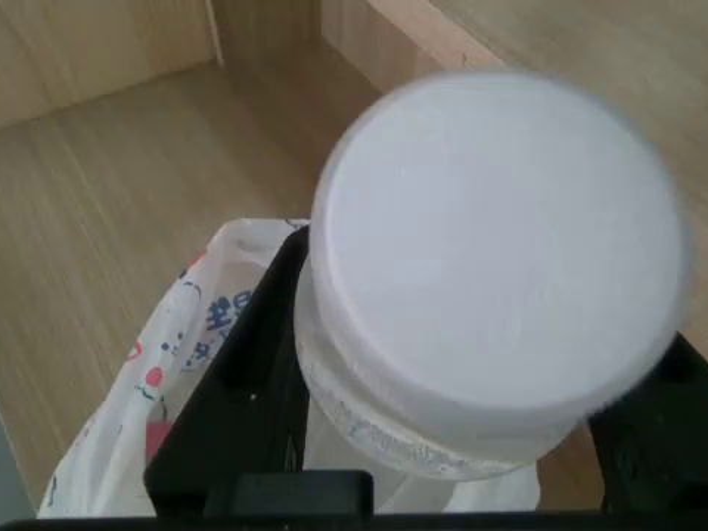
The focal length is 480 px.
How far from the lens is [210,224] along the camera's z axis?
476 mm

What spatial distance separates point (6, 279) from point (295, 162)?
0.921ft

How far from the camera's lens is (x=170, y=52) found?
0.58m

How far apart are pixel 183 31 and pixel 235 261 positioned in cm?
34.8

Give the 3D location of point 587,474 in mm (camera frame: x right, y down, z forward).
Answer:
(193, 172, 381)

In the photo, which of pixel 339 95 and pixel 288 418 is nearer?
pixel 288 418

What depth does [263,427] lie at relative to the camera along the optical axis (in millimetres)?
80

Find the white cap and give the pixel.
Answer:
(503, 252)

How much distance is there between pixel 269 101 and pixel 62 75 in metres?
0.22

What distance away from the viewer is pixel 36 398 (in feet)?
1.26

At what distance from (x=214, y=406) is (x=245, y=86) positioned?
1.848 ft

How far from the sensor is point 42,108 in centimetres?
54.6

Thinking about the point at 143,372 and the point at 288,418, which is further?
the point at 143,372

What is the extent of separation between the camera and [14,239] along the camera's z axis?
0.46m

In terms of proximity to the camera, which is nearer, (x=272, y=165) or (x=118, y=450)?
(x=118, y=450)

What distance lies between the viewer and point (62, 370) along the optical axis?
1.303 ft

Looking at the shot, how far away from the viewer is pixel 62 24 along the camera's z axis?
0.50 m

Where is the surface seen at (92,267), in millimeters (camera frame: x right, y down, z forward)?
(-232, 2, 446)
